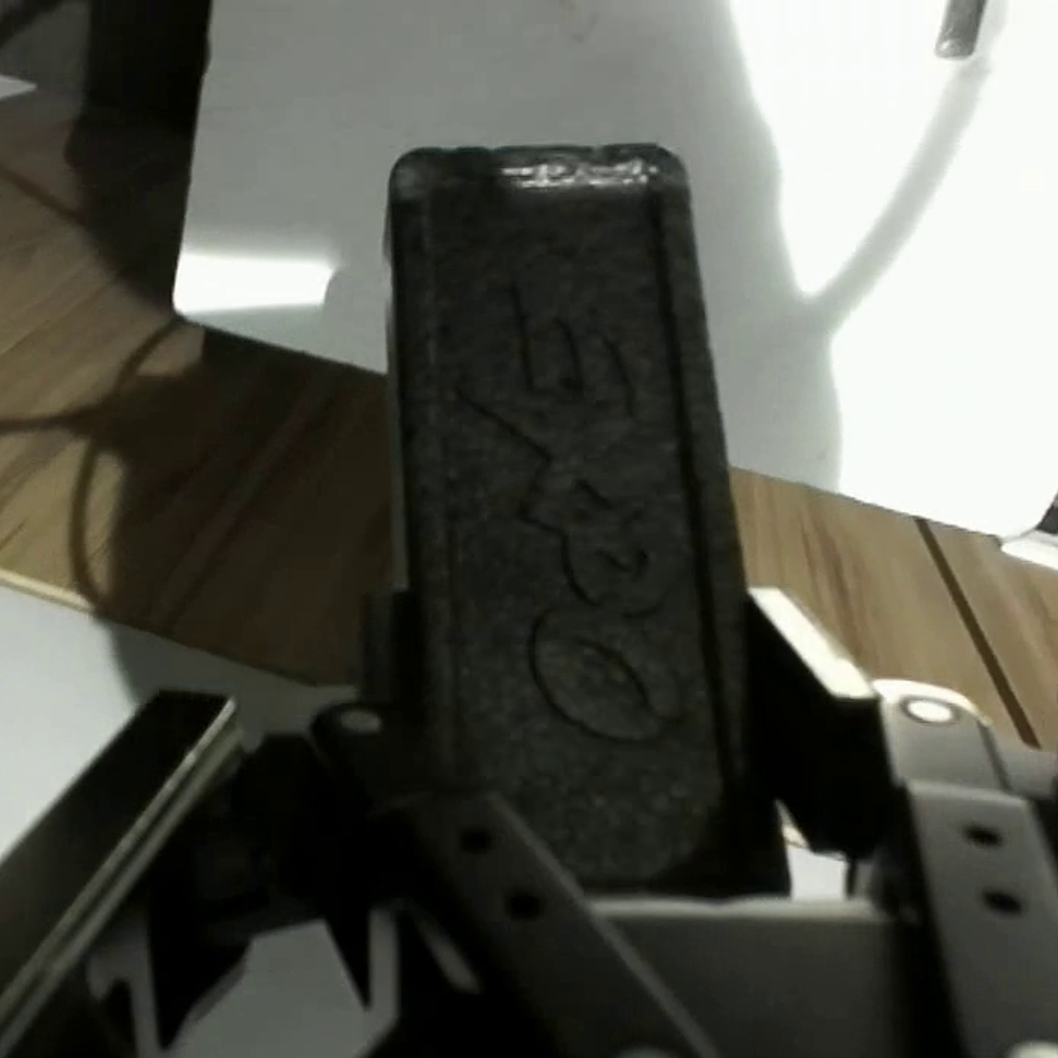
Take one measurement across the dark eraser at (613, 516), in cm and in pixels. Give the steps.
Physical span ~ 4.7 cm
Edges: (399, 544), (731, 501)
Span in pixels = sqrt((731 - 399)**2 + (544 - 501)**2) = 335 px
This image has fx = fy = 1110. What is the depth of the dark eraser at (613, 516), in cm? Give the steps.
Distance = focal length * physical span / span in pixels = 1110 * 4.7 / 335 = 15.6 cm
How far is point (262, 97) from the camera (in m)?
0.360
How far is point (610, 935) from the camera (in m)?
0.083
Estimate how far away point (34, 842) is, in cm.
10.2
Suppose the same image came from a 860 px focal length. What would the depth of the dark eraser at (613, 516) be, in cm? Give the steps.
Distance = focal length * physical span / span in pixels = 860 * 4.7 / 335 = 12.1 cm
